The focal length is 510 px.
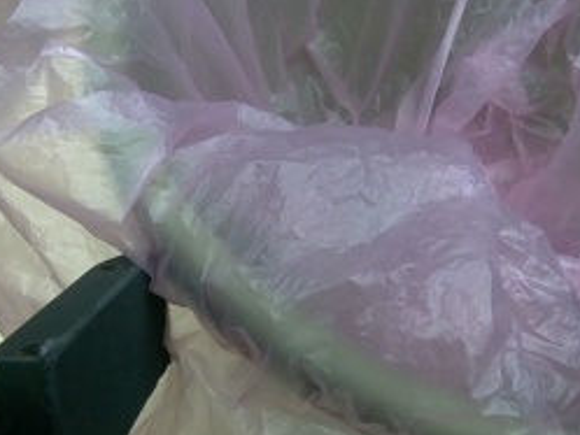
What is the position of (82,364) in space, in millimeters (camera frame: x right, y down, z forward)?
(-27, 19, 67)

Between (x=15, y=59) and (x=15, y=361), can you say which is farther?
(x=15, y=59)

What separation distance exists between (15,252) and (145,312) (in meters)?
0.04

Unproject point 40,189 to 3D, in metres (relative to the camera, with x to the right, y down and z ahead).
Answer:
(-0.043, -0.005, 0.091)

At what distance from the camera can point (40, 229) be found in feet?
0.31

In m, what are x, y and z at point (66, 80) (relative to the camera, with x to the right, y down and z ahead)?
(-0.041, -0.025, 0.099)

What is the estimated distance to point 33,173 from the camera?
0.09 metres

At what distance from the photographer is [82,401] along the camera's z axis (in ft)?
0.22

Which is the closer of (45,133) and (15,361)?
(15,361)

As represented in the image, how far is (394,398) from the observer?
0.237ft

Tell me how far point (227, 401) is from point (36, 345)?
0.03 metres

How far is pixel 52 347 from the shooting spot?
62 mm

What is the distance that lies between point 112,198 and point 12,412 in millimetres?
36

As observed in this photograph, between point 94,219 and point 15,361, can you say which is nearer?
point 15,361

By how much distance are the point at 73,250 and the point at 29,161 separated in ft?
0.06

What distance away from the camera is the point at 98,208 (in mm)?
87

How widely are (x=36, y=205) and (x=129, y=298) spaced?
0.101 ft

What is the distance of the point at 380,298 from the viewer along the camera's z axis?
0.08m

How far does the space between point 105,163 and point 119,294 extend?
0.02m

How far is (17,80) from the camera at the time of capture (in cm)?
10.1

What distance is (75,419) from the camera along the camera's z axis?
6.6 cm
